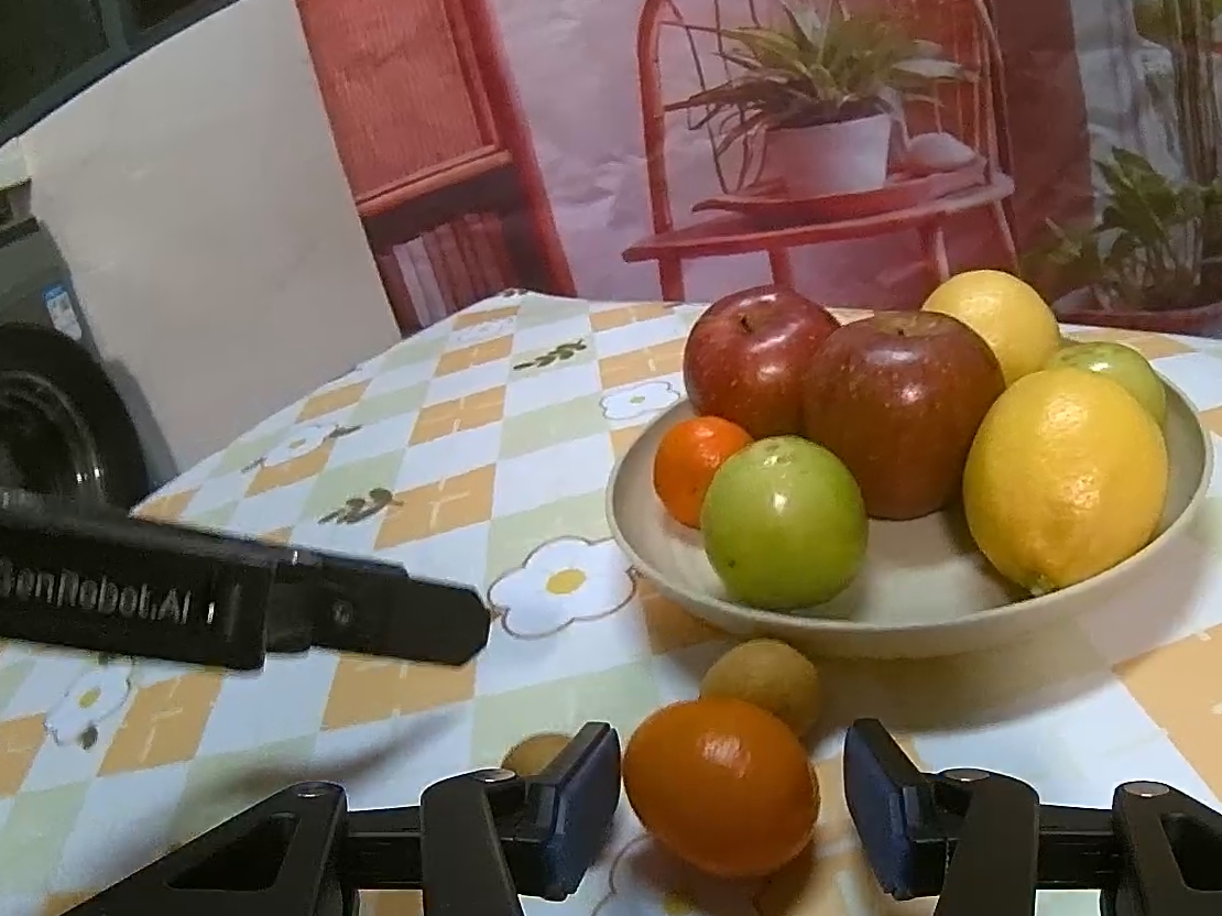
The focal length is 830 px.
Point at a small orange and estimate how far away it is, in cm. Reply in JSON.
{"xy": [716, 776], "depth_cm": 13.2}
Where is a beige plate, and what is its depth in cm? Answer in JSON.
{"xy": [924, 598], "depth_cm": 22.5}
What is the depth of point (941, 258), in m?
0.912
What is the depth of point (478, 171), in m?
0.791
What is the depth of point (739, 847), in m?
0.132
